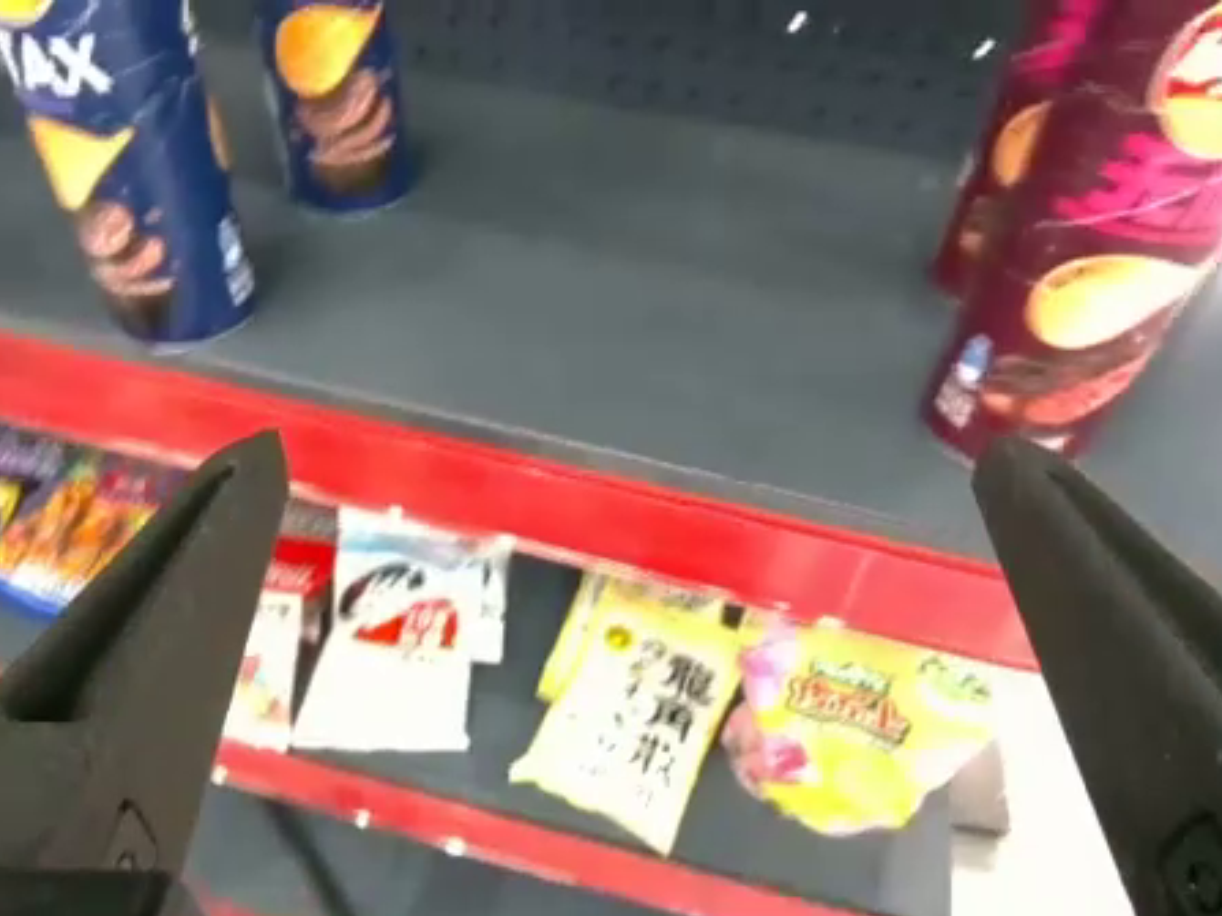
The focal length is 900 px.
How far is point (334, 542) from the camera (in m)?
0.772
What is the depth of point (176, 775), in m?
0.092
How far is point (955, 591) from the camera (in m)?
0.335
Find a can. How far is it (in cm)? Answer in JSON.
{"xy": [97, 56], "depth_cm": 28.5}
